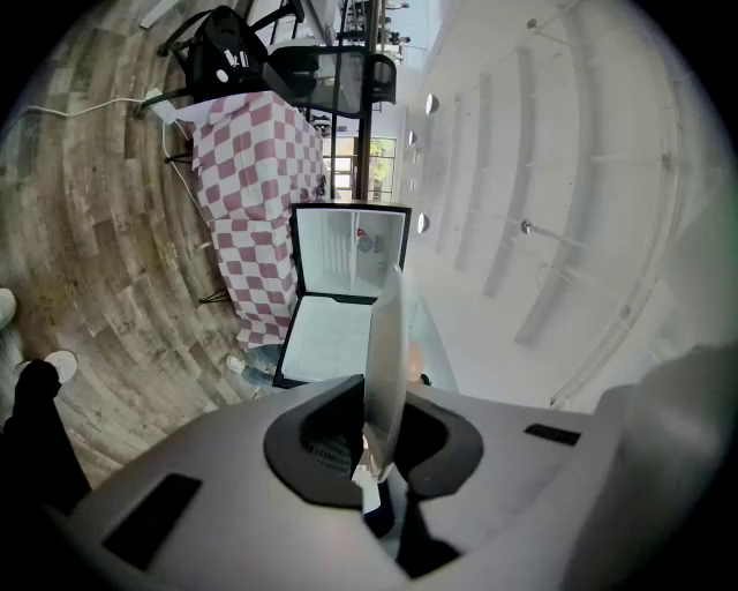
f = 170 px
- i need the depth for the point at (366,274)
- 37.6 inches.
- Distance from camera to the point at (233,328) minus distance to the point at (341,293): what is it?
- 16.2 inches.
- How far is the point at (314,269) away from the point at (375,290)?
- 12.9 inches.
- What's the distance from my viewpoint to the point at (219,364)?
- 41.4 inches.
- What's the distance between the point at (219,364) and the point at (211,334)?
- 10.4 inches.
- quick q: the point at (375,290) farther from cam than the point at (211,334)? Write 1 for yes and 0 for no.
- 0
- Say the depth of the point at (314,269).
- 33.8 inches.
